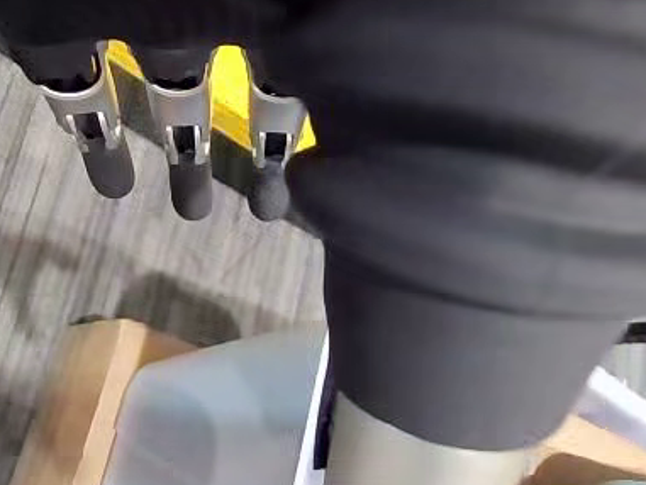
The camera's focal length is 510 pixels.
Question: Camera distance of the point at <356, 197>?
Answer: 6.4cm.

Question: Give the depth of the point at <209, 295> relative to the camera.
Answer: 70.4cm.

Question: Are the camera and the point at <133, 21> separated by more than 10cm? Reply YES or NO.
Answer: NO.

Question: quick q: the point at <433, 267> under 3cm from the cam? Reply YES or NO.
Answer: NO.

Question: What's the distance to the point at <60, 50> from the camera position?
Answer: 10.7cm.

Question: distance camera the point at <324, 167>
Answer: 6.7cm.

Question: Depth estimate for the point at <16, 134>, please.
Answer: 57.8cm.

